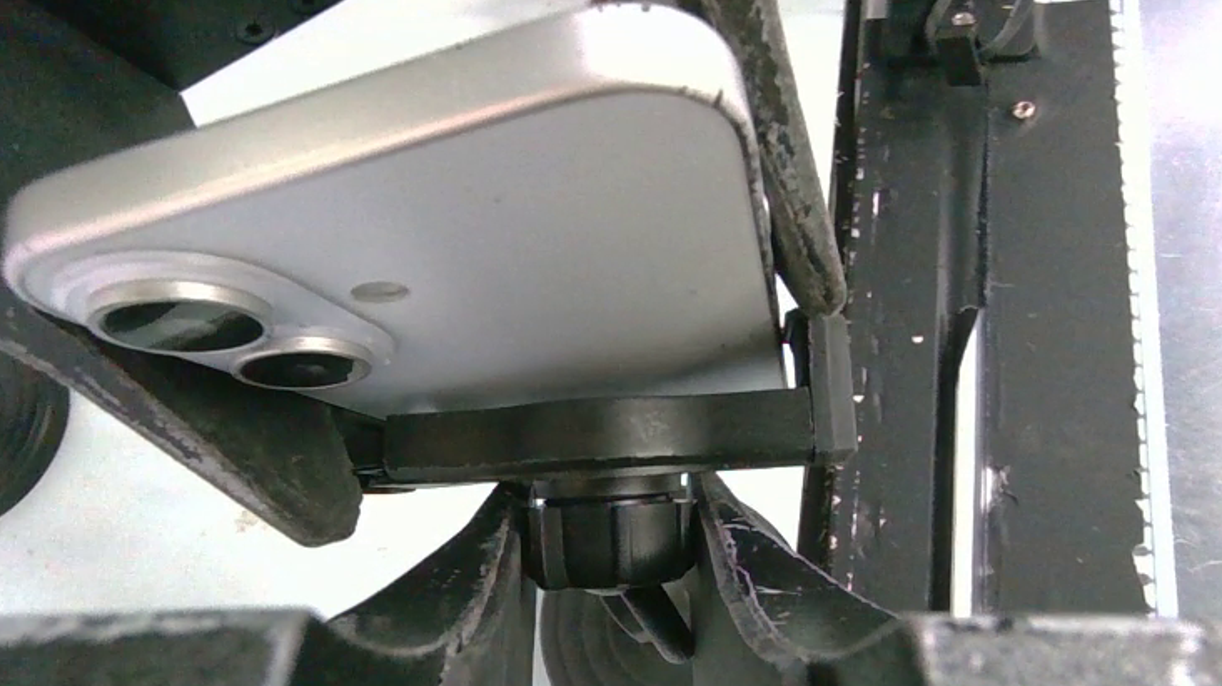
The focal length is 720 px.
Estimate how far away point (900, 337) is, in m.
0.323
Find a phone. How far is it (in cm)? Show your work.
Pixel: (461, 236)
Endpoints: (7, 245), (761, 192)
Apparent size = sqrt((761 - 7)**2 + (245 - 192)**2) = 756 px
Real size ~ 6.6 cm
Distance = focal length * real size / apparent size = 720 * 6.6 / 756 = 6.3 cm
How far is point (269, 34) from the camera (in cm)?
11.6
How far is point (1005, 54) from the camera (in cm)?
35.2
